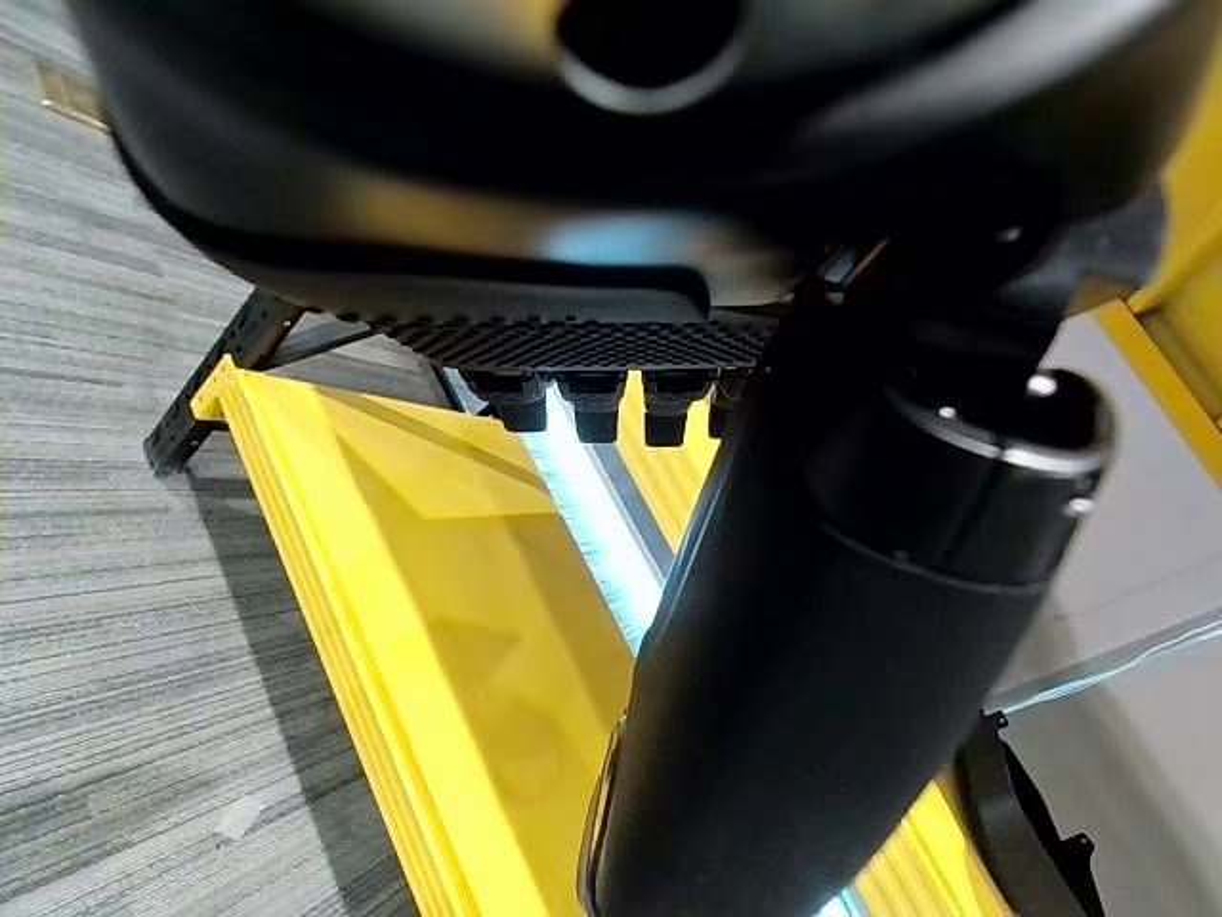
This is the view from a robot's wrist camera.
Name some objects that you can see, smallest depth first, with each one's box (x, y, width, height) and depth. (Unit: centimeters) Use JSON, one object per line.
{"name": "black curved plastic part", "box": [73, 0, 1143, 271], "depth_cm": 4.9}
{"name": "yellow metal shelf", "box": [193, 357, 437, 560], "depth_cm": 64.8}

